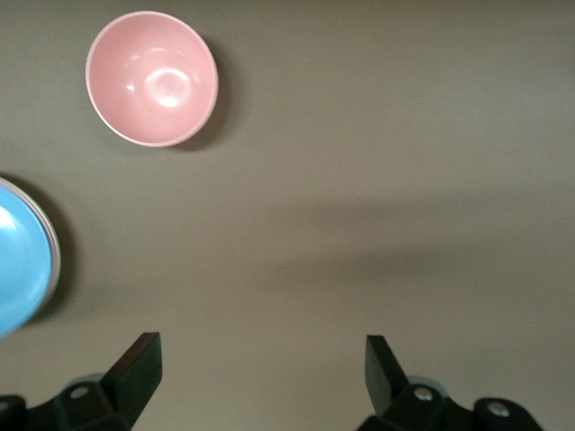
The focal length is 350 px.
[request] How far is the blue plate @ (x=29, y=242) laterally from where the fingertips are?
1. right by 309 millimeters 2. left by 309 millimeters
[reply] 2
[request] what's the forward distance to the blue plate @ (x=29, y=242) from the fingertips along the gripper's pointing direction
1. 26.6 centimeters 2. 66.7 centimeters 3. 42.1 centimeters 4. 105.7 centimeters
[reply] 1
